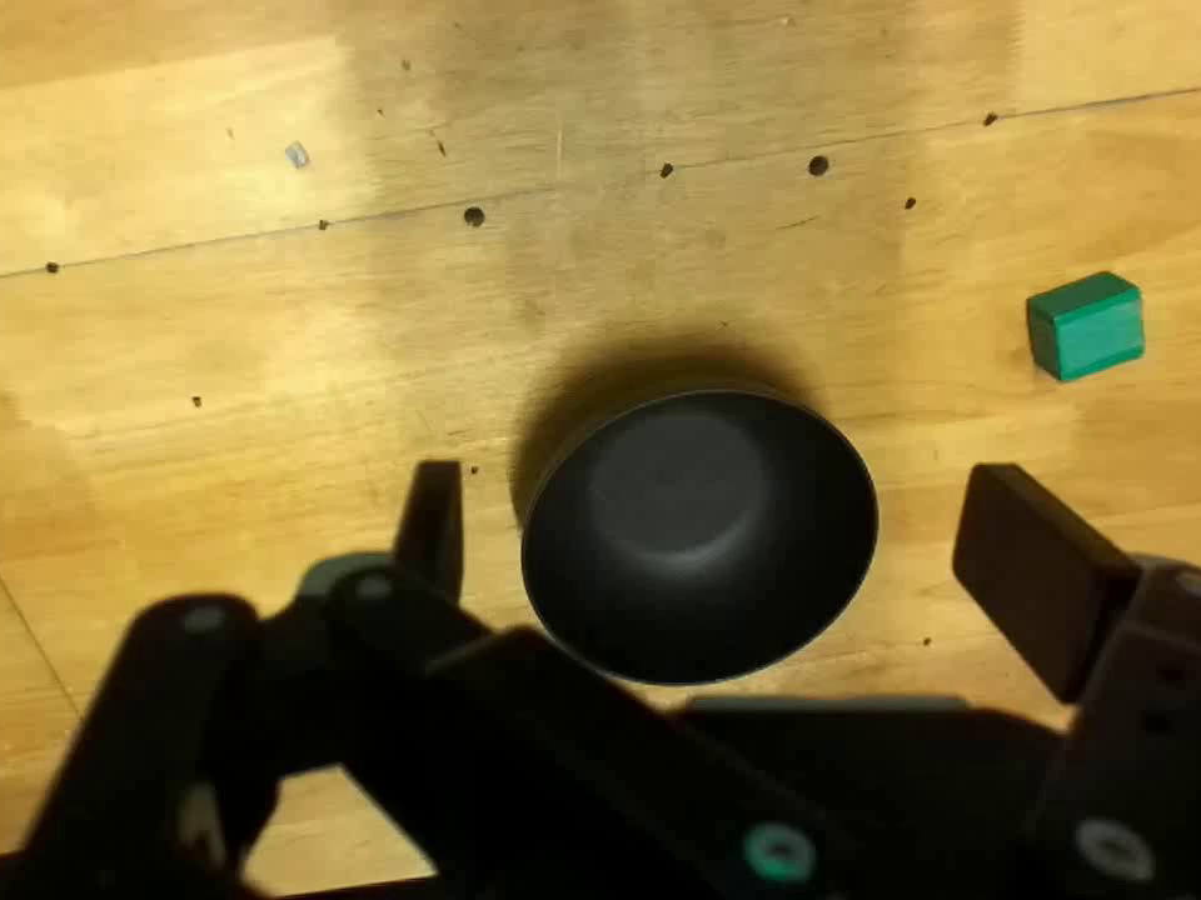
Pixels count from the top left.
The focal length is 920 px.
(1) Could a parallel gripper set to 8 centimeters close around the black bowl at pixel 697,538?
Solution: nope
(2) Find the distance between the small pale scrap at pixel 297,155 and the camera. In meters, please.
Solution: approx. 0.405 meters
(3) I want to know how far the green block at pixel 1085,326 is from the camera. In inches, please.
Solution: approx. 16.8 inches
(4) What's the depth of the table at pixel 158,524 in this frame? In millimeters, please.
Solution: approx. 484 millimeters
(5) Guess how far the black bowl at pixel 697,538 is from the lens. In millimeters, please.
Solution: approx. 499 millimeters
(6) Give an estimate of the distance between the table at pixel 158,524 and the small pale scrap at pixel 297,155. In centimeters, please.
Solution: approx. 20.9 centimeters
